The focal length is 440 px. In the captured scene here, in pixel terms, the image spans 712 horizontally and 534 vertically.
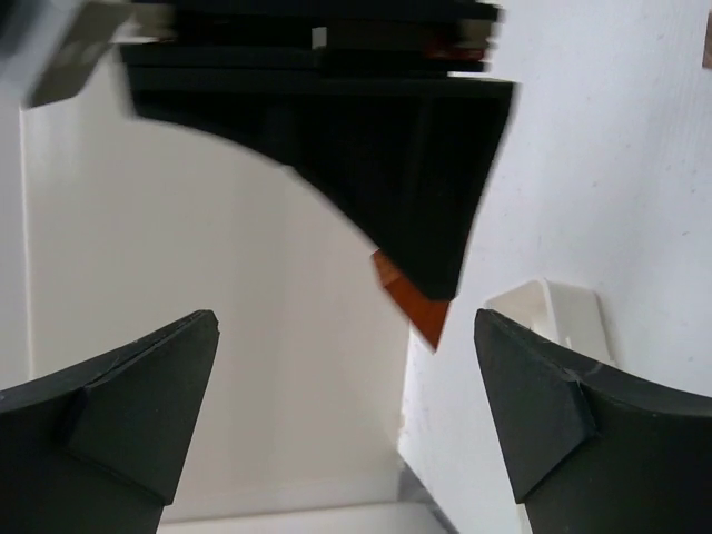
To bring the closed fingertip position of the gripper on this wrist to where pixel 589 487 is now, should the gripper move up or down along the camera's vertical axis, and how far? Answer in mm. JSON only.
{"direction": "down", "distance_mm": 22}

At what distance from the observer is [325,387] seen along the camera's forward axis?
0.705 meters

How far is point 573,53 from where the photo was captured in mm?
412

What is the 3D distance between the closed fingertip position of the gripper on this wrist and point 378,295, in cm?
55.6

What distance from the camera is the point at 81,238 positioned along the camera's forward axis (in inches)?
21.88

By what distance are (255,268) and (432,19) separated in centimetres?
54.9

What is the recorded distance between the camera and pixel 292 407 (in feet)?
2.274

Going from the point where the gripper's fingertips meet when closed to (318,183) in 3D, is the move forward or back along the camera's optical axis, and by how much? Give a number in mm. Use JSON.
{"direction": "back", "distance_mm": 24}

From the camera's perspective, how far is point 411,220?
14.1cm

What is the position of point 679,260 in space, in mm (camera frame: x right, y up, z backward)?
(234, 9, -315)

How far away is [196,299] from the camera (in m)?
0.611

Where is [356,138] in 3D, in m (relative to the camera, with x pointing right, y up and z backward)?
(-0.001, 0.038, -0.123)

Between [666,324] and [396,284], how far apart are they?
26.5cm

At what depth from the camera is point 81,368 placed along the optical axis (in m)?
0.095

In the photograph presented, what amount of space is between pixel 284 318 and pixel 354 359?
13.9 cm

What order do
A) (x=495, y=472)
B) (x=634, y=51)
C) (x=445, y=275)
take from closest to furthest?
(x=445, y=275) < (x=634, y=51) < (x=495, y=472)

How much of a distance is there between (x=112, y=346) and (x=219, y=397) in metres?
0.165

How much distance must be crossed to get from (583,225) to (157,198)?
0.506 meters

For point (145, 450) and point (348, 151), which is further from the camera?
point (348, 151)

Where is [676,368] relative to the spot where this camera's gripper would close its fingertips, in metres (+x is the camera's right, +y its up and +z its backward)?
(0.238, -0.054, -0.165)

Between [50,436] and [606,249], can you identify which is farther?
[606,249]

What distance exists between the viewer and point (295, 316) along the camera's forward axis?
664mm

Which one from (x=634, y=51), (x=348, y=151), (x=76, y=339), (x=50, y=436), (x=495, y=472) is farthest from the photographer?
(x=76, y=339)

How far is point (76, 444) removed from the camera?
7.9 centimetres

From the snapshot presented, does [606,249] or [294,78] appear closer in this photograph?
[294,78]

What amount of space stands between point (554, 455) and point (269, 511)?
2.447ft

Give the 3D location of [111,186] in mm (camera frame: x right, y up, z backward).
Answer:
(-317, 111, -553)
